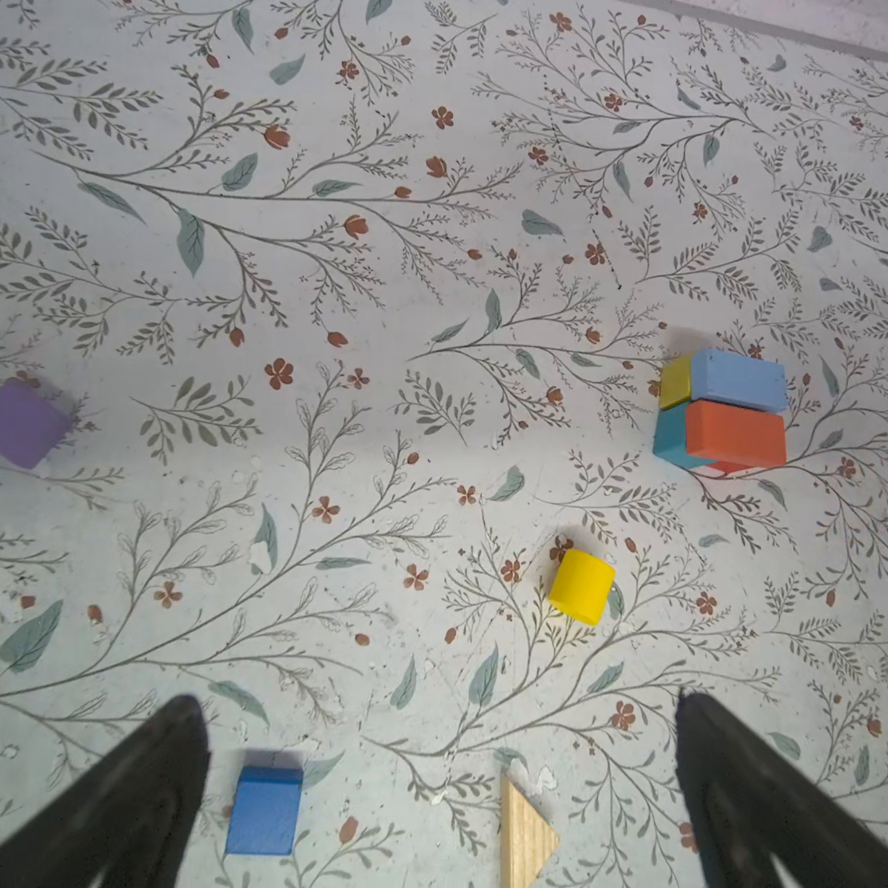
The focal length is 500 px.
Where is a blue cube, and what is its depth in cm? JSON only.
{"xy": [268, 787], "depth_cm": 23.5}
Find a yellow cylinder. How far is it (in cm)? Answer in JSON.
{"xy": [584, 575], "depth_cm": 28.0}
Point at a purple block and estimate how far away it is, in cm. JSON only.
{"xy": [17, 423], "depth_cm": 24.3}
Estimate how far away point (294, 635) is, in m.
0.265
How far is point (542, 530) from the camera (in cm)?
30.9
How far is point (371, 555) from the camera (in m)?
0.282
